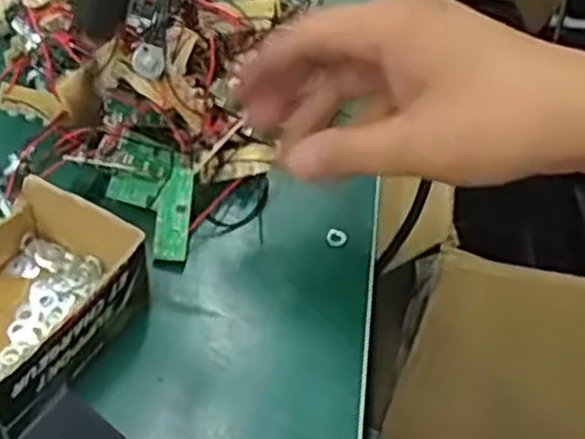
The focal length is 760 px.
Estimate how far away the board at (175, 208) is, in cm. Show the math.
Edge pixels: (177, 163), (168, 264)
Actual size ≈ 5.3 cm
Size in pixels = √((177 − 168)² + (264 − 163)²) = 101 px
Depth = focal length × actual size ÷ size in pixels = 760 × 5.3 ÷ 101 = 39.9 cm
